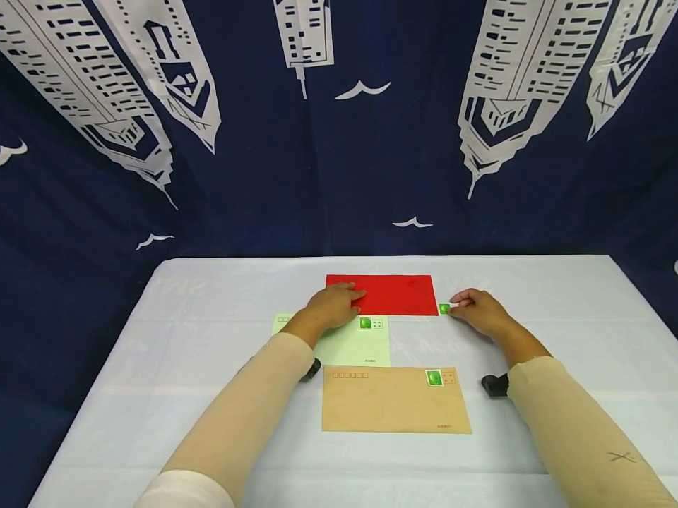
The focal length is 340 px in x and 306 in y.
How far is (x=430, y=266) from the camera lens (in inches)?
29.29

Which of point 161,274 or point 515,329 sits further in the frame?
point 161,274

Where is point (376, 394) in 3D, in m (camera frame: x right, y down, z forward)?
(0.061, 0.253, 0.547)

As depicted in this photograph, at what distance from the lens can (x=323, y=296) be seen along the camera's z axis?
0.584m

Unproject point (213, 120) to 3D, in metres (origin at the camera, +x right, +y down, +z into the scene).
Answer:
(-0.178, -0.210, 0.471)

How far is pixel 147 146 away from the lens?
1.686ft

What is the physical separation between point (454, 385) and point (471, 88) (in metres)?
0.498

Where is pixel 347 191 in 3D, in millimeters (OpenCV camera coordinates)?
(16, -128, 618)

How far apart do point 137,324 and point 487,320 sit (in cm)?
63.9

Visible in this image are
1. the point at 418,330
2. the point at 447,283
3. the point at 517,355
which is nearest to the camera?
the point at 517,355

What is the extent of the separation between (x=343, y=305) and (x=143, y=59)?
47.2 cm

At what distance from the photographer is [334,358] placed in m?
0.587

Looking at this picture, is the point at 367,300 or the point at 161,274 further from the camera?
the point at 161,274

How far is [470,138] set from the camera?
21.13 inches

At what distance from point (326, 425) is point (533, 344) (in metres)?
0.331

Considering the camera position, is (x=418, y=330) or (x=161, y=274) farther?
(x=161, y=274)

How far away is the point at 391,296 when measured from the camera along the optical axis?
68.2 cm

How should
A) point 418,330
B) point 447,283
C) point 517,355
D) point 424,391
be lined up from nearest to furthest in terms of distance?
point 517,355 → point 424,391 → point 418,330 → point 447,283

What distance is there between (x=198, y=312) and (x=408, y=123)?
0.544 meters

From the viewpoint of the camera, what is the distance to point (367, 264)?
746 mm

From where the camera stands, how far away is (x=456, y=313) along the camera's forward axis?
624 millimetres

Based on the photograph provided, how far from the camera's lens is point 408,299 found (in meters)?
0.675

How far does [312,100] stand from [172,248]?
490 mm
